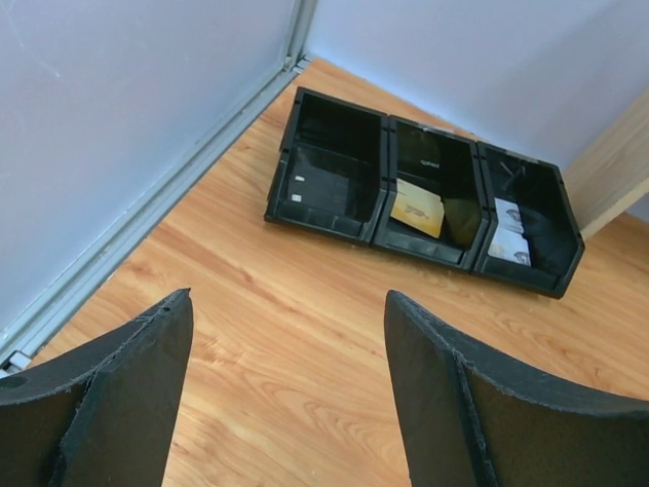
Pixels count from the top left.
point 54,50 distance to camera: 12 in.
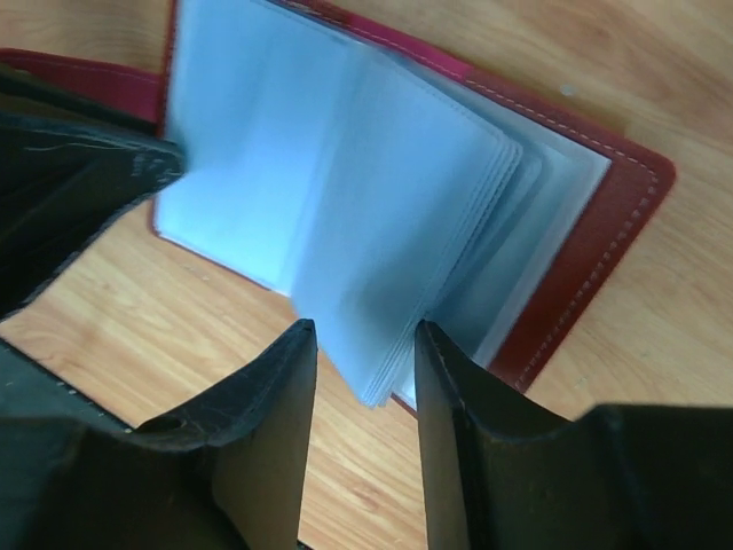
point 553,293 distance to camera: 6 in.
